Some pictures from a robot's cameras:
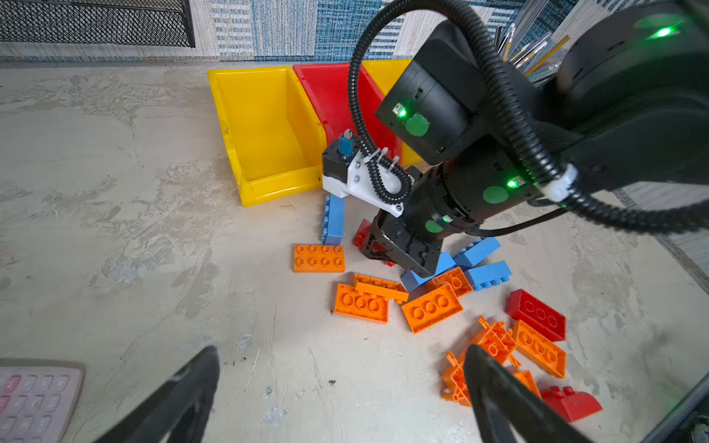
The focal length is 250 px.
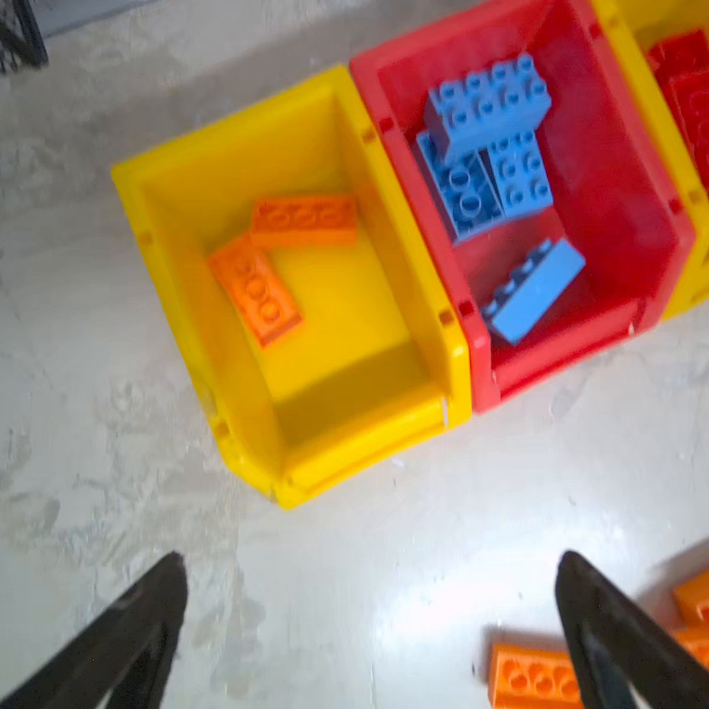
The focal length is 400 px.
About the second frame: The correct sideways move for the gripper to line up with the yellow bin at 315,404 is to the left.
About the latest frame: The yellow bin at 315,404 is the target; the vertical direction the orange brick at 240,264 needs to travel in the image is down.
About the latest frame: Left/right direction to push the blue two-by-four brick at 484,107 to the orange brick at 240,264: left.
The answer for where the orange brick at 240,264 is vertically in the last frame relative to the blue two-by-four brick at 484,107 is down.
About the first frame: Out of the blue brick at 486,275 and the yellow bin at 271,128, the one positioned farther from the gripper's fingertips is the yellow bin.
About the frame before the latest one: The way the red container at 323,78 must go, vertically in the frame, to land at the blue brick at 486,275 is down.
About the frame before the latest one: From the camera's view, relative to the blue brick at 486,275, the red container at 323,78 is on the left.
